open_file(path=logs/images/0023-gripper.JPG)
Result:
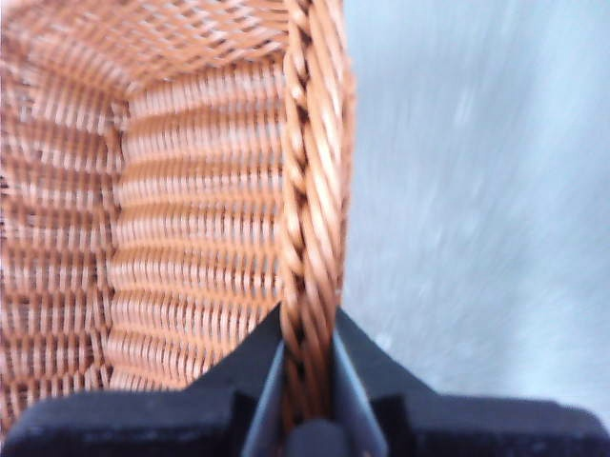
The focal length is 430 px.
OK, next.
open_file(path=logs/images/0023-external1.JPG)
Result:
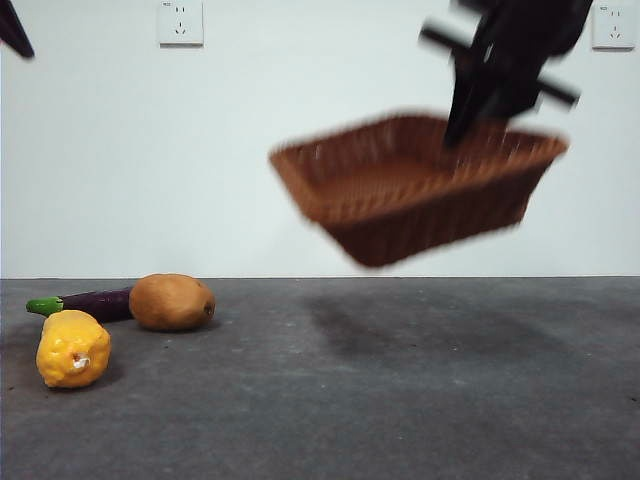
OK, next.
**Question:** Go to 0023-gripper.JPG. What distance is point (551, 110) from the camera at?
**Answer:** 11.7 inches

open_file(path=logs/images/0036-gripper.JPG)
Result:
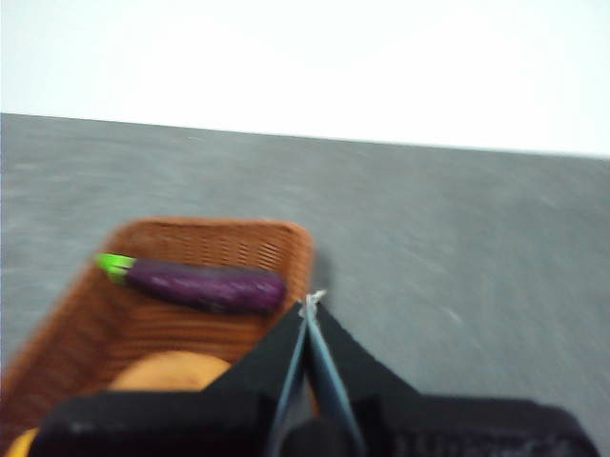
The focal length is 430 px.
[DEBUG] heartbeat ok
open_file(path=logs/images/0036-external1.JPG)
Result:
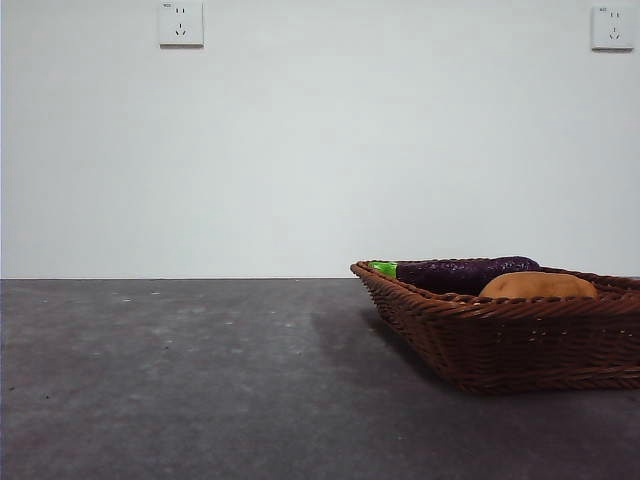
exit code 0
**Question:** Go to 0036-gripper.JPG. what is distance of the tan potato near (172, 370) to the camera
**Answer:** 11.0 inches

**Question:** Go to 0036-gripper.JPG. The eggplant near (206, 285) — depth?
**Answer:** 13.6 inches

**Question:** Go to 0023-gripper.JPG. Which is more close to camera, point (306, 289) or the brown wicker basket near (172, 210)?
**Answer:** point (306, 289)

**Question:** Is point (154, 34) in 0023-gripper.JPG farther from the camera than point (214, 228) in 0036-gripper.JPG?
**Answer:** nope

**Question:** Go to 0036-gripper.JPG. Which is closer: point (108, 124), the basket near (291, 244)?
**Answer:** the basket near (291, 244)

